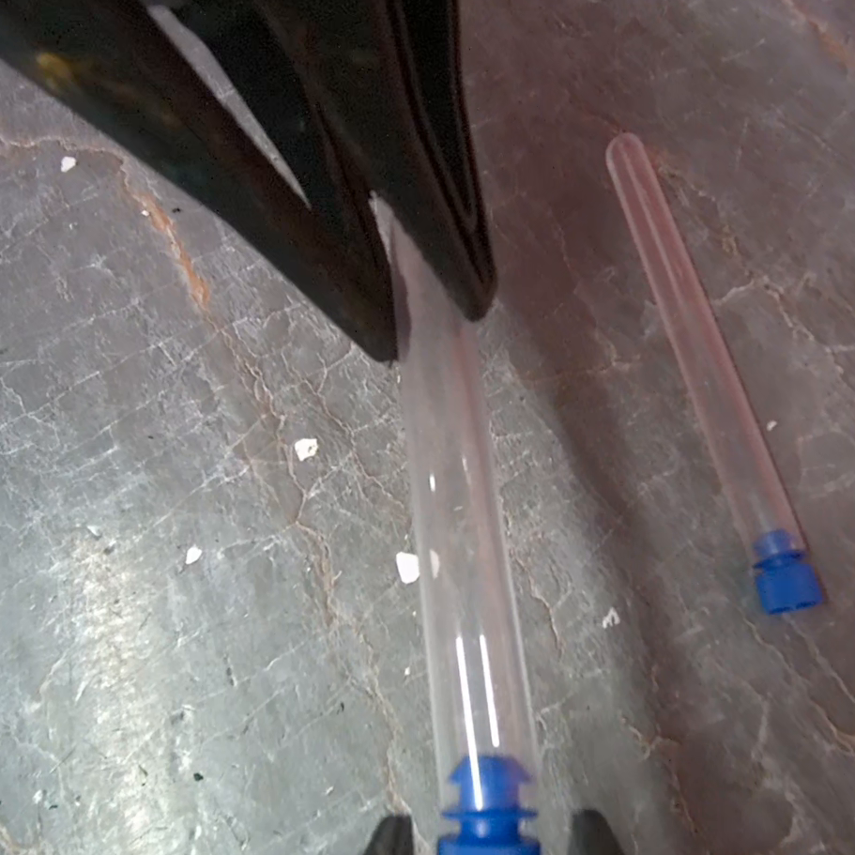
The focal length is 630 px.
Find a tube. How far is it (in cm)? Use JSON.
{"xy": [788, 589], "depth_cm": 17.1}
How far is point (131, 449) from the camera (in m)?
0.196
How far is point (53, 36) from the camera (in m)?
0.076
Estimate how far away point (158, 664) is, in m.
0.175
